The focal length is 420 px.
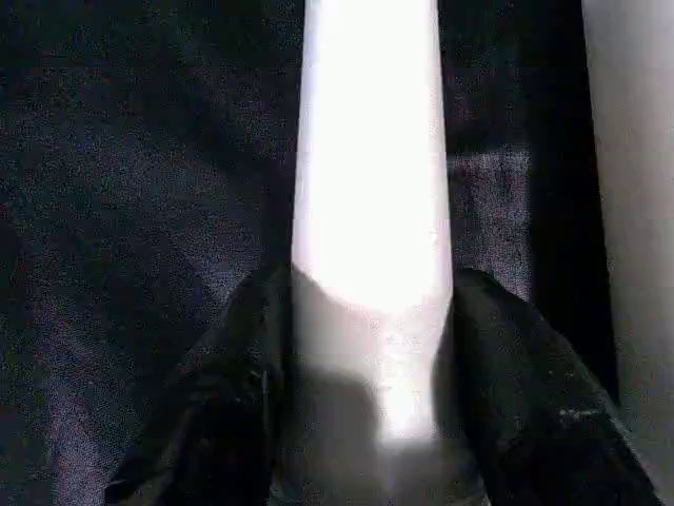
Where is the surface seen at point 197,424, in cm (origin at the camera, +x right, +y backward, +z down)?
(-2.0, -6.1, 2.4)

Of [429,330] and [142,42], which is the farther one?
[142,42]

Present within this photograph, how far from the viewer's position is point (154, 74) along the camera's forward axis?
0.508 ft

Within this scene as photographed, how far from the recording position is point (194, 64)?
154 millimetres

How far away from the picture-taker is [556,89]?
0.134 meters

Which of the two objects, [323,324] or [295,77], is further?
[295,77]

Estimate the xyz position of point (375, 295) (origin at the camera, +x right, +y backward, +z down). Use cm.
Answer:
(0.8, -8.8, 0.8)

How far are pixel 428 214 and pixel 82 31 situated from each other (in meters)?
0.158

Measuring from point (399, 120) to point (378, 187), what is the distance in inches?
0.70

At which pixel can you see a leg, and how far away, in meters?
[371,212], 0.093 meters

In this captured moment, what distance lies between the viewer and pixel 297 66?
0.488ft

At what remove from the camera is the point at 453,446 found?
84 millimetres

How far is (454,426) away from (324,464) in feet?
0.090

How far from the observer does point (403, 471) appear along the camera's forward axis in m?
0.081

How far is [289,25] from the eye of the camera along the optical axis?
152mm

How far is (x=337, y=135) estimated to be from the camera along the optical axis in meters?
0.099

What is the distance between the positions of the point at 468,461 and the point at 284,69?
13.5 centimetres
